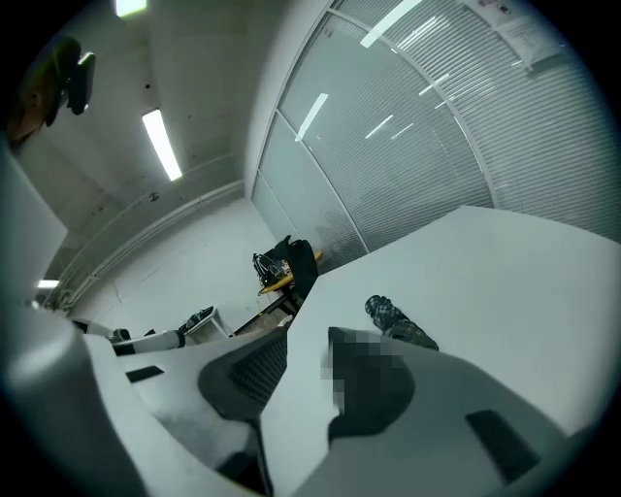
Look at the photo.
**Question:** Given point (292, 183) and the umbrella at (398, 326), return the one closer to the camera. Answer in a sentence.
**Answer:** Weighing point (292, 183) against the umbrella at (398, 326) for camera distance, the nearer is the umbrella at (398, 326).

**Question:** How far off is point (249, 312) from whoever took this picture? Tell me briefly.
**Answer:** The z-distance from the camera to point (249, 312) is 2524 millimeters.

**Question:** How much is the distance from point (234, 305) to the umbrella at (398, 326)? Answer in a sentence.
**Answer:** The distance from point (234, 305) to the umbrella at (398, 326) is 2849 millimeters.

